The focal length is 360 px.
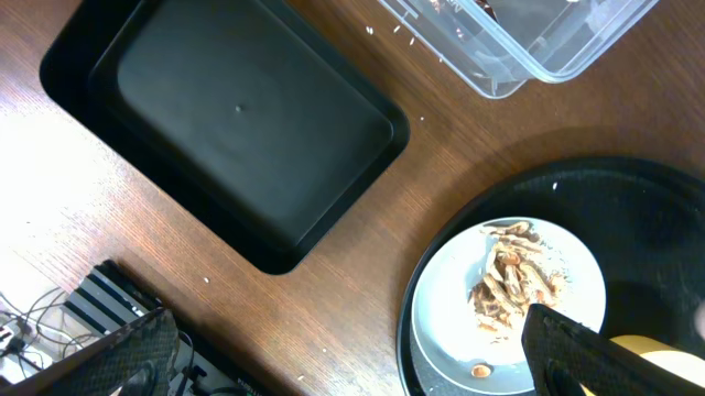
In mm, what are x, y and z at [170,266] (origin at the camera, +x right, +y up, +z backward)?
(-192, -70, -370)

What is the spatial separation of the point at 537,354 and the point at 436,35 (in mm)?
300

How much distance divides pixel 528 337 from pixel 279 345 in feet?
1.11

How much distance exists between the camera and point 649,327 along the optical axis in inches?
14.46

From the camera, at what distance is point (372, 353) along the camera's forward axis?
0.38m

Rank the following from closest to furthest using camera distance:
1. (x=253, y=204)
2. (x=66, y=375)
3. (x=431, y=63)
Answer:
(x=66, y=375) → (x=431, y=63) → (x=253, y=204)

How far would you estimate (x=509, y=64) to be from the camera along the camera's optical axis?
32.2cm

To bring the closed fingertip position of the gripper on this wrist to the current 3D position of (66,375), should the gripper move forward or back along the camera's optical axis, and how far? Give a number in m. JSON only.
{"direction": "back", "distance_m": 0.035}

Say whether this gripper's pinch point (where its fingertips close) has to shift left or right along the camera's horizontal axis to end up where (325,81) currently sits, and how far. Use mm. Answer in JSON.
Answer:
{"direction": "left", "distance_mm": 26}

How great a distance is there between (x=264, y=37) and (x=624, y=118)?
0.34 metres

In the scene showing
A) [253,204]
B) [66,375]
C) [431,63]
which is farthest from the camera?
[253,204]

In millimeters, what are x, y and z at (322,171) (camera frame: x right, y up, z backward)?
(-32, 27, -349)

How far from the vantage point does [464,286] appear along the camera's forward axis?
1.174 ft

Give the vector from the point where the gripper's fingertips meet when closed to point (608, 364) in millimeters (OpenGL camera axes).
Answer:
(47, 3, 31)

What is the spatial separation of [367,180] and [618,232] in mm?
254

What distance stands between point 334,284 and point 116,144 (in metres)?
0.25

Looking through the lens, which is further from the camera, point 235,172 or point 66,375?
point 235,172

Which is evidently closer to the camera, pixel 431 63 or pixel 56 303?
pixel 431 63

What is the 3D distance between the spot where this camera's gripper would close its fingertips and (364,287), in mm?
281

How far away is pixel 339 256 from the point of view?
0.36 metres

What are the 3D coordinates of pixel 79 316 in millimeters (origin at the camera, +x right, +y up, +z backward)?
(-284, -121, -365)

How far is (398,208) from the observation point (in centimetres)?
35.4

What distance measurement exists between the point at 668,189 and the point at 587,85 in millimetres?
129

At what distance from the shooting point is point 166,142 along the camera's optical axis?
34.8 cm

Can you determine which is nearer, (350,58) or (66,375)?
(66,375)

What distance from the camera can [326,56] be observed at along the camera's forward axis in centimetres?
32.8

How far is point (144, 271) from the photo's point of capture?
1.217ft
